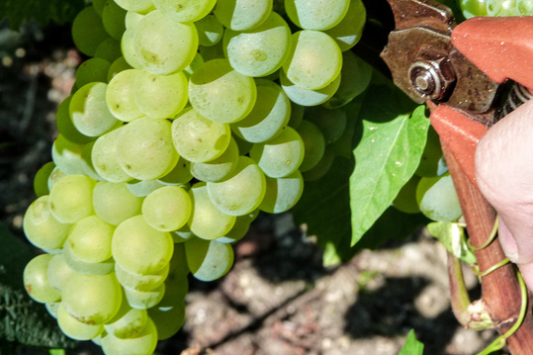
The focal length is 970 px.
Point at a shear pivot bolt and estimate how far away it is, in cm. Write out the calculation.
Location: (431, 77)
Endpoints: (408, 71), (452, 83)
Apparent size = √((452 − 408)² + (83 − 71)²) = 46 px
Physical size ≈ 1.1 cm
Depth = focal length × physical size / apparent size = 970 × 1.1 / 46 = 23.2 cm
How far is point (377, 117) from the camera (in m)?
0.259
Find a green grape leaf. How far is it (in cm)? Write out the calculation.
Location: (384, 155)
Endpoints: (356, 242), (399, 92)
Apparent size = √((399 − 356)² + (242 − 92)²) = 156 px
Physical size ≈ 4.1 cm
Depth = focal length × physical size / apparent size = 970 × 4.1 / 156 = 25.5 cm
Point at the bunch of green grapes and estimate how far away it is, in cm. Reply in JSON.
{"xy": [190, 114], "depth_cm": 21.8}
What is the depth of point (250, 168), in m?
0.229
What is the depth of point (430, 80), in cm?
22.8
